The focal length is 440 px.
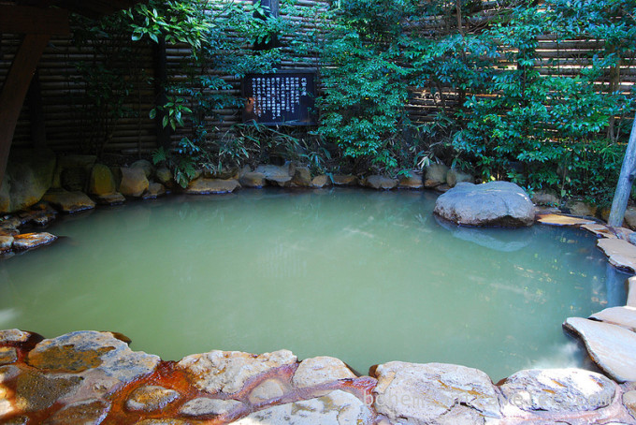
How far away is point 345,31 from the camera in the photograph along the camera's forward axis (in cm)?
700

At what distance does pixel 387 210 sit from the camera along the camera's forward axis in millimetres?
5973

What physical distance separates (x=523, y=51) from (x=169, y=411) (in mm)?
5985

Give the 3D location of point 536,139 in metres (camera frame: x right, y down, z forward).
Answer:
(2.97, -1.00, 5.92)

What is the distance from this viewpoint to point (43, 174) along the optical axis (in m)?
5.26

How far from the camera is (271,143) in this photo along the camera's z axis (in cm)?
727

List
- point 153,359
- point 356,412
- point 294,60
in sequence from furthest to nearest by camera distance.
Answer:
point 294,60
point 153,359
point 356,412

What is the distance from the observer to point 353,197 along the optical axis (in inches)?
261

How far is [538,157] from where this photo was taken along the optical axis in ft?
18.6

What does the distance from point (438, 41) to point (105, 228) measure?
538cm

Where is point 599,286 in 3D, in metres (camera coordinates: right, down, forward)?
(2.32, 0.61, 3.59)

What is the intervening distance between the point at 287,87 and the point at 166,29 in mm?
2444

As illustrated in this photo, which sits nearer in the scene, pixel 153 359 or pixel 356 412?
pixel 356 412

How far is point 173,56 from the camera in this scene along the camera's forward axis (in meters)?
6.89

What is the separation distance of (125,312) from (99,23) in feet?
15.0

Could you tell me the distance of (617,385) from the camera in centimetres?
220

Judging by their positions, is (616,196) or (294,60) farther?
(294,60)

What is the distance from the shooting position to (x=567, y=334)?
2842mm

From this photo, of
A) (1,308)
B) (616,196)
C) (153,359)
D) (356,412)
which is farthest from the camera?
(616,196)

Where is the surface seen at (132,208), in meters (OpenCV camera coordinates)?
(-2.46, -0.06, 5.77)

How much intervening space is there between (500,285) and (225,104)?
5020mm

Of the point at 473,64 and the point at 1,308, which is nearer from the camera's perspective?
the point at 1,308

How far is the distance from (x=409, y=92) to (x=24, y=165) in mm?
5777
